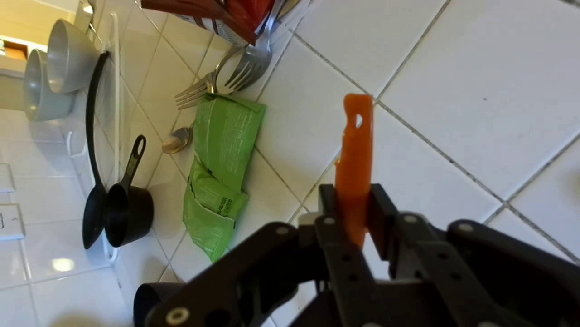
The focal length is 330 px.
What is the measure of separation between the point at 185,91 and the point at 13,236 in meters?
0.371

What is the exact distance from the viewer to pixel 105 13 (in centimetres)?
62.0

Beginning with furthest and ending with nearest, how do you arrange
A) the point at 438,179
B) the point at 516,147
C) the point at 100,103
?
the point at 100,103 > the point at 438,179 > the point at 516,147

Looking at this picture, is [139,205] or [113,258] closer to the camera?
[139,205]

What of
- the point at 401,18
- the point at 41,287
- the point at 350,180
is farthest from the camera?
the point at 41,287

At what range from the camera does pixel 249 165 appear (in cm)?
35.7

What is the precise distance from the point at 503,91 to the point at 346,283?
7.21 inches

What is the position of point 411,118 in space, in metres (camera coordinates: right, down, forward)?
(0.087, -0.035, 0.242)

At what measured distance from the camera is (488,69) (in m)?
0.211

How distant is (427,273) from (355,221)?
0.067 meters

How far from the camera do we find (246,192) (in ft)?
1.180

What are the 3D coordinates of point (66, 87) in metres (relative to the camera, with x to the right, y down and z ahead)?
(-0.398, -0.137, 0.586)

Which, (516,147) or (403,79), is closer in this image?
(516,147)

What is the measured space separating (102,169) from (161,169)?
21.3cm

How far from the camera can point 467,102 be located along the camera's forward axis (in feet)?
0.716

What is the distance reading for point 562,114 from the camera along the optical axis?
18.7cm

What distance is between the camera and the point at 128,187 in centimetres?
45.9

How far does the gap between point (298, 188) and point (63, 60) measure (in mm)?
549

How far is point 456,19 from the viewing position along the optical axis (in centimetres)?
22.4

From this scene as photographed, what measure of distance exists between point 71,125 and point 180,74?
404 millimetres

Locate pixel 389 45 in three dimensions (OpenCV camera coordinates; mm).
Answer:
(74, -92, 255)

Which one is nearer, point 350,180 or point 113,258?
point 350,180

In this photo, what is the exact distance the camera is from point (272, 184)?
1.097 feet
